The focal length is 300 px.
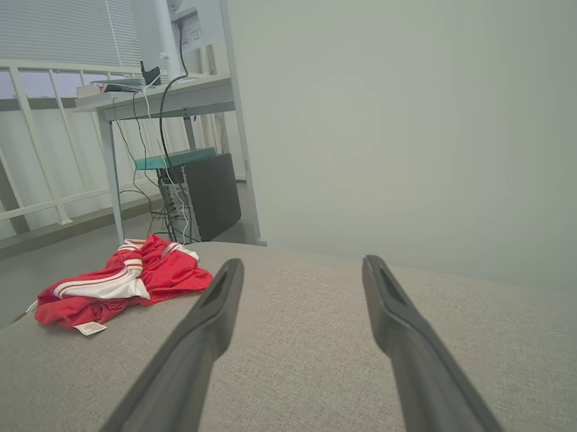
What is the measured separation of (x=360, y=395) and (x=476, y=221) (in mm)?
573

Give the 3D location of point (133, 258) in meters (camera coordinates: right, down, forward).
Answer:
(-0.225, 0.063, 0.435)

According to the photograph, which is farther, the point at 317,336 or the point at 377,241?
the point at 377,241

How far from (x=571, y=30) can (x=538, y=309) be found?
496 mm

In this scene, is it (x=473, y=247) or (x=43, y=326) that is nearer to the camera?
(x=43, y=326)

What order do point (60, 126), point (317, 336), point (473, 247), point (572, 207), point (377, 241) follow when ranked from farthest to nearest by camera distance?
point (60, 126) → point (377, 241) → point (473, 247) → point (572, 207) → point (317, 336)

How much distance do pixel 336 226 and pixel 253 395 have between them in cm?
64.5

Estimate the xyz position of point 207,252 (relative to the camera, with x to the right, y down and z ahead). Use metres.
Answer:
(-0.170, 0.078, 0.625)

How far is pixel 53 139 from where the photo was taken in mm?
2220

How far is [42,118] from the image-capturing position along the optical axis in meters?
2.156

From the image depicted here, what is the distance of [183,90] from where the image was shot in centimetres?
108.4

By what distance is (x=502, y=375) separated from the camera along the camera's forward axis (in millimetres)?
241

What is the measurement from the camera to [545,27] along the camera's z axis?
0.512m

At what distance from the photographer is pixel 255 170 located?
0.966m

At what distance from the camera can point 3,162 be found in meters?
1.950

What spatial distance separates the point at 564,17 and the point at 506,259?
46.7 cm

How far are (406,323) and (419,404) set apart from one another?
2.0 cm

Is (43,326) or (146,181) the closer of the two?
(43,326)

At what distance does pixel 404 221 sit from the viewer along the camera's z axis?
2.457ft

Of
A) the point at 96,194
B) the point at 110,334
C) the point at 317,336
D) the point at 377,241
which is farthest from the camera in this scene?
the point at 96,194

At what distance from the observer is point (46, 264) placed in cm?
178.3

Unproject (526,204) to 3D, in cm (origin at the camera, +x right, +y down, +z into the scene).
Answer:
(49.5, -2.4, 59.7)

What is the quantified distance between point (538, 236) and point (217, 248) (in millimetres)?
690
